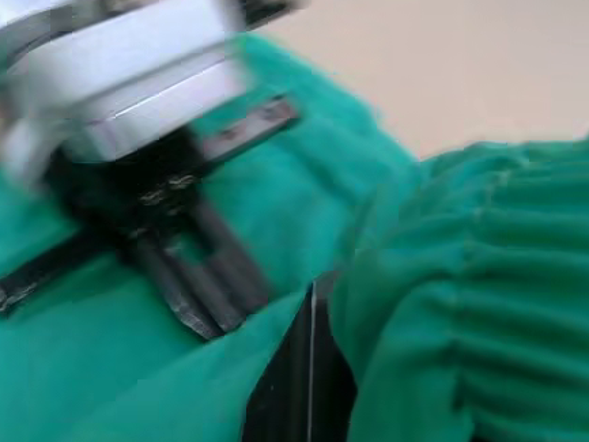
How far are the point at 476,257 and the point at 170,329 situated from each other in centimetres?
14.0

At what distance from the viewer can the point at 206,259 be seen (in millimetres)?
190

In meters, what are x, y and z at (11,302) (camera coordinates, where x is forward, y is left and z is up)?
(0.177, 0.091, -0.026)

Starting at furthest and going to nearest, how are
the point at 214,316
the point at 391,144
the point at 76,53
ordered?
the point at 391,144, the point at 214,316, the point at 76,53

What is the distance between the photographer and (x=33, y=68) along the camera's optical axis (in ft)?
0.406

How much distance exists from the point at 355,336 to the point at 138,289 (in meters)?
0.142

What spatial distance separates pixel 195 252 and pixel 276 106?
0.068m

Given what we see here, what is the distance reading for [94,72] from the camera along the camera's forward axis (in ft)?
0.396

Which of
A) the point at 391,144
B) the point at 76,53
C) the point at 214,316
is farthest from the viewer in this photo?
the point at 391,144

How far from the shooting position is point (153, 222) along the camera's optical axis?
0.182m

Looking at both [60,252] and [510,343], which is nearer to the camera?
[510,343]

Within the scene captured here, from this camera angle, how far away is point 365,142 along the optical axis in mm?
254

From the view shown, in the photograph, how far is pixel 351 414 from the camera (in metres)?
0.066

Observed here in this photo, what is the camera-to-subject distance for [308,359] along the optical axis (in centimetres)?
6.6

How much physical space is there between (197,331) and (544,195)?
13.6 cm

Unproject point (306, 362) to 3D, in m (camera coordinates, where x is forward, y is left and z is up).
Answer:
(0.066, -0.002, -0.018)

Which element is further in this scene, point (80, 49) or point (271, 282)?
point (271, 282)

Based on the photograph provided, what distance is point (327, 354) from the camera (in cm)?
6.8

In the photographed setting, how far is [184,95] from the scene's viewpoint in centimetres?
13.4

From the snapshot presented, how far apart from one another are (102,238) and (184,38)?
0.299 feet

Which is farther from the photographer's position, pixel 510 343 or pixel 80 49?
pixel 80 49

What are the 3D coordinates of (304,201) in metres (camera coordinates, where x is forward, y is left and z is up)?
(0.227, -0.004, 0.008)

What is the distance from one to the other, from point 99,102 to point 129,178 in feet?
0.172
